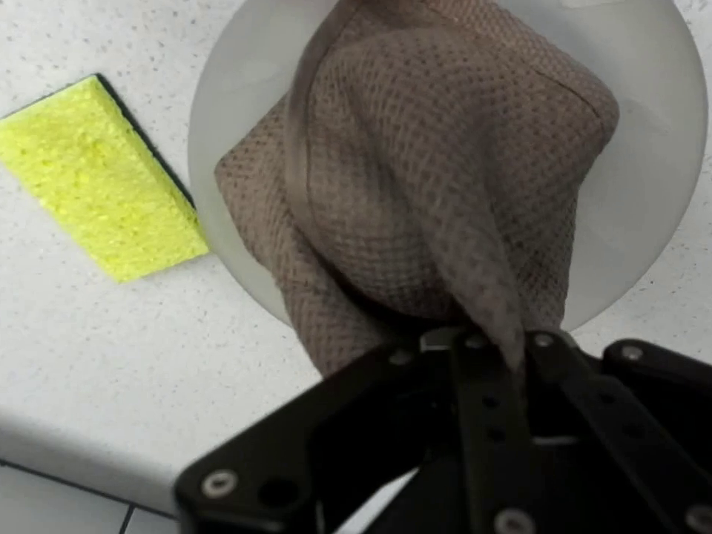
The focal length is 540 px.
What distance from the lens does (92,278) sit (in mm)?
369

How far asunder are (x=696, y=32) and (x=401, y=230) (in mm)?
213

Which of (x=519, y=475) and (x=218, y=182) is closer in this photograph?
(x=519, y=475)

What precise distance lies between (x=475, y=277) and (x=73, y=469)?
0.515m

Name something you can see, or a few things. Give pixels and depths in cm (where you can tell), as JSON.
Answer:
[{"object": "hand towel", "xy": [419, 163]}, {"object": "flat rectangular sponge", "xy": [98, 182], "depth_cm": 30.4}]

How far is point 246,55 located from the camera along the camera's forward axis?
0.194 meters

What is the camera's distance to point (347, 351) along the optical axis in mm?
142

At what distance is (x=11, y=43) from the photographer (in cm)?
27.7

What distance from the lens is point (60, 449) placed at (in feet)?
1.615

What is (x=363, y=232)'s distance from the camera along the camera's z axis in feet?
0.488

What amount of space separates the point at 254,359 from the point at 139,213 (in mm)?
147

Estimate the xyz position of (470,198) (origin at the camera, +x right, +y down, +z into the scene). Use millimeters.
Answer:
(28, -17, 130)

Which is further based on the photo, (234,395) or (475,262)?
(234,395)

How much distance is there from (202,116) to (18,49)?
0.474 feet

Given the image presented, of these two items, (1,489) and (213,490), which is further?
(1,489)

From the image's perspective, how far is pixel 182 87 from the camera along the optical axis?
0.287 m

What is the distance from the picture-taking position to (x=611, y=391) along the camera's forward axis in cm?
9.8

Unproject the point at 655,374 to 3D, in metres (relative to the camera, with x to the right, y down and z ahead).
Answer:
(0.062, 0.022, 0.110)
